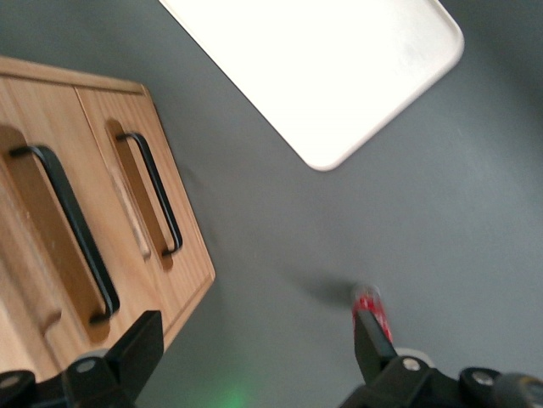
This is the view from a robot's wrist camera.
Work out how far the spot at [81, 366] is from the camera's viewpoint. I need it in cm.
~9.7 centimeters
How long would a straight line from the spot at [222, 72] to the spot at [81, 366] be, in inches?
~18.7 inches
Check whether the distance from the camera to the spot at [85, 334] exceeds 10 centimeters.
yes
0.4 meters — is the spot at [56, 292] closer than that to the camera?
yes
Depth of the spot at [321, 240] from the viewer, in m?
~0.549 meters
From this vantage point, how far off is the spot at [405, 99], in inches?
~18.5 inches
